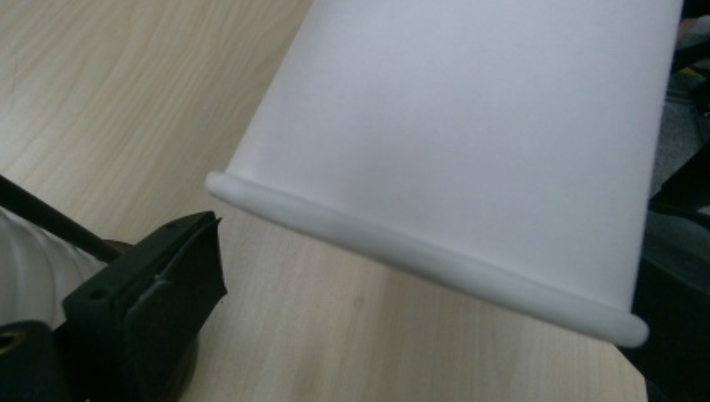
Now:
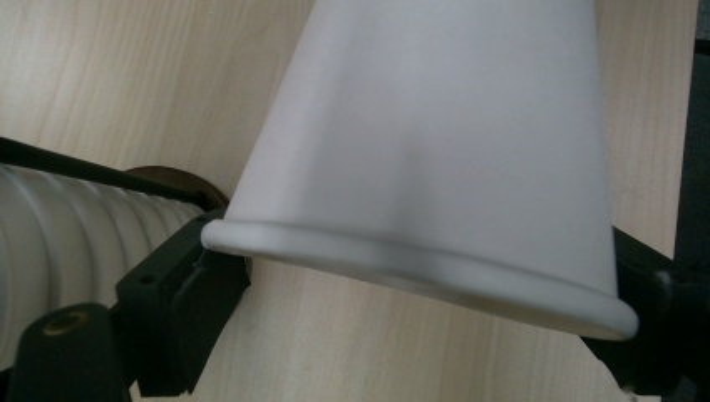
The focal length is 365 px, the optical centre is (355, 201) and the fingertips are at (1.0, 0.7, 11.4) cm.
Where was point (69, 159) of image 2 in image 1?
[26, 196]
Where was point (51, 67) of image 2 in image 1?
[21, 135]
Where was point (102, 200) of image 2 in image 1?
[48, 253]
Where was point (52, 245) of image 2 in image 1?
out of view
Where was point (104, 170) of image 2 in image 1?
[61, 217]
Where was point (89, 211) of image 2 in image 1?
[29, 259]
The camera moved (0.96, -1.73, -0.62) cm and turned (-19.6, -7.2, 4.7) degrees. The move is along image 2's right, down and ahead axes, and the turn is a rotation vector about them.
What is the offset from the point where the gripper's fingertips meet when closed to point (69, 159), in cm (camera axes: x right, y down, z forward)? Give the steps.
Same point in image 1: (26, 196)
Lens distortion: small
Corrected for the turn = (26, 196) rotated by (19.6, 7.2, -4.7) degrees = (83, 97)
Parallax in y = 97 - 159 = -62 px
Pixels from centre = 97 - 201 = -104 px
Depth = (focal length * move down - pixels from centre * move ahead) / parallax = (365 * (-1.73) - (-104) * (-0.62)) / (-62) = (-631.45 - 64.48) / (-62) = -695.93 / (-62) = 11.2 cm
Right of the camera = (x - centre x) * depth / focal length = (69 - 355) * 11.2 / 365 = -8.8 cm
Down from the camera = (y - centre y) * depth / focal length = (159 - 201) * 11.2 / 365 = -1.3 cm
Offset = (right, down, depth) - fingertips = (-8.8, -1.3, 11.2) - (1.0, 0.7, 11.4) = (-9.8, -2.0, -0.2) cm
If I closed now, would that point be between the fingertips? no
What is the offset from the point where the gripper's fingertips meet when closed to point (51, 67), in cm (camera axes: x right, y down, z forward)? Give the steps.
Same point in image 1: (21, 135)
Lens distortion: small
Corrected for the turn = (21, 135) rotated by (19.6, 7.2, -4.7) degrees = (58, 35)
Parallax in y = 35 - 67 = -32 px
Pixels from centre = 35 - 201 = -166 px
Depth = (focal length * move down - pixels from centre * move ahead) / parallax = (365 * (-1.73) - (-166) * (-0.62)) / (-32) = (-631.45 - 102.92) / (-32) = -734.37 / (-32) = 22.9 cm
Right of the camera ~ -19.3 cm
Down from the camera ~ -8.5 cm
Offset = (right, down, depth) - fingertips = (-19.3, -8.5, 22.9) - (1.0, 0.7, 11.4) = (-20.3, -9.2, 11.5) cm
If I closed now, would that point be between the fingertips? no
